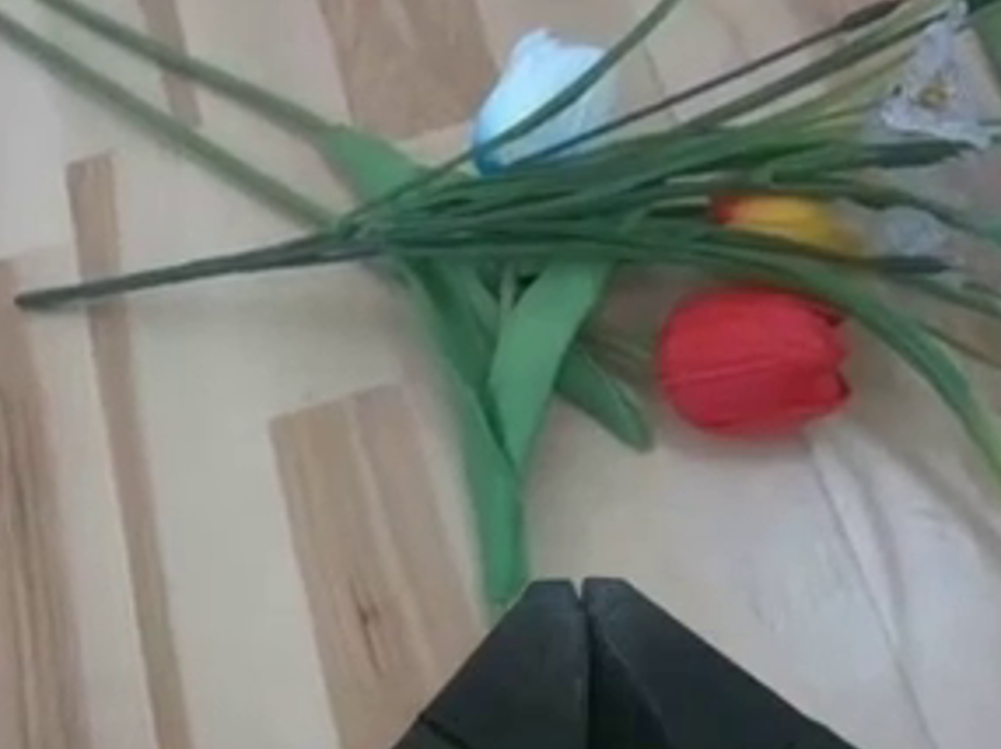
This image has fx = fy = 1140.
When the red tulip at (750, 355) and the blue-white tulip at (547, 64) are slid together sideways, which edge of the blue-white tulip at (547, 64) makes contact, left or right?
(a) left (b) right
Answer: b
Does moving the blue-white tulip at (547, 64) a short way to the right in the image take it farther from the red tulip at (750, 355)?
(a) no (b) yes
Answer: a
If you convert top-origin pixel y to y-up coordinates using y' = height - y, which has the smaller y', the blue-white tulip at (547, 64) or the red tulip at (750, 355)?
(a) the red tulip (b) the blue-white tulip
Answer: a
